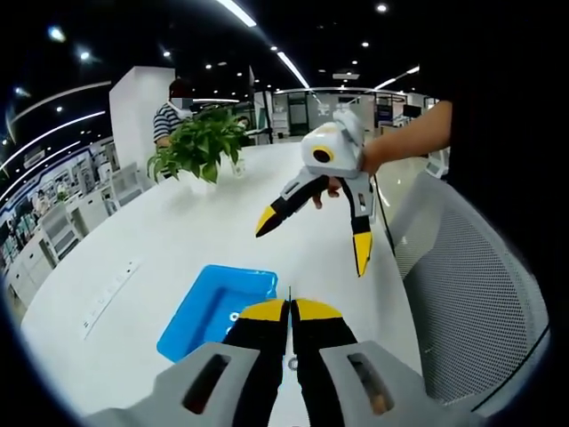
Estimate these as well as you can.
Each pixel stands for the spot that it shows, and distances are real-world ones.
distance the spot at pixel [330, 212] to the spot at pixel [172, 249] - 424 mm.
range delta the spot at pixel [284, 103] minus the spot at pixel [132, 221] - 5001 mm.
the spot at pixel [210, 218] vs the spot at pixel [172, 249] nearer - The spot at pixel [172, 249].
